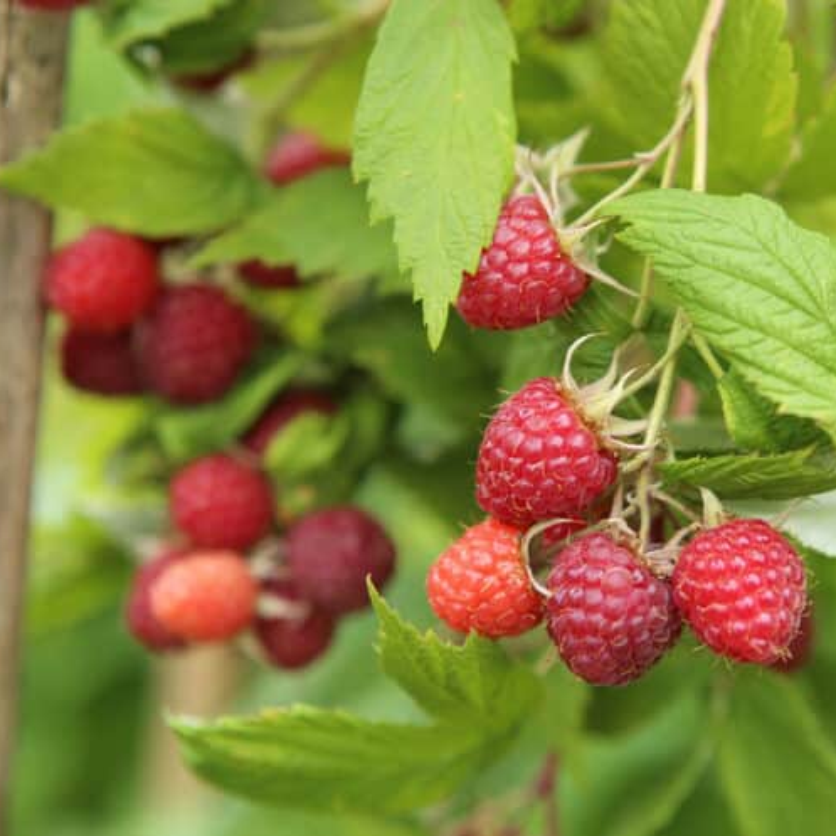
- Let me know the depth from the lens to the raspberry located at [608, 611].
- 34.6 cm
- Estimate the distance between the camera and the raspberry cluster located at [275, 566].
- 46.0 cm
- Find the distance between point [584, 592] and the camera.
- 34.7 cm
